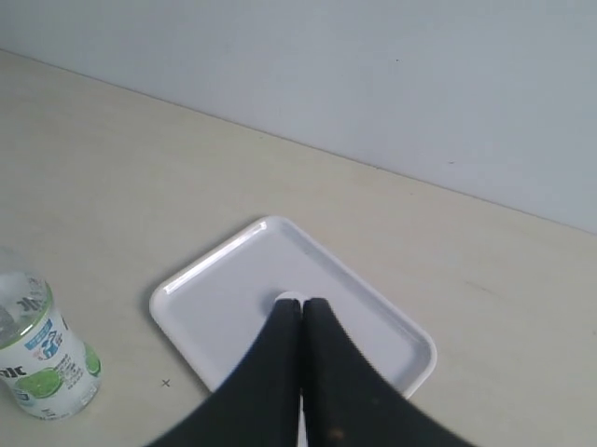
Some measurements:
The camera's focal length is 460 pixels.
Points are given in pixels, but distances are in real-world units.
### Based on this photo, what's the distance between pixel (418, 247) and pixel (158, 147)?
Approximately 16.1 inches

### Quick one: pixel (397, 156) or pixel (139, 280), which is farther out from the camera?
Pixel (397, 156)

### What distance is there between pixel (434, 372) and pixel (397, 156)?
Approximately 12.0 inches

### In the actual world, pixel (484, 110) is how far from pixel (139, 280)?
Approximately 17.6 inches

### which one closer to camera, pixel (484, 110) or pixel (196, 92)?
Pixel (484, 110)

### Ranking pixel (158, 147) and pixel (434, 372) by distance from the camera, which comes out farther?
Pixel (158, 147)

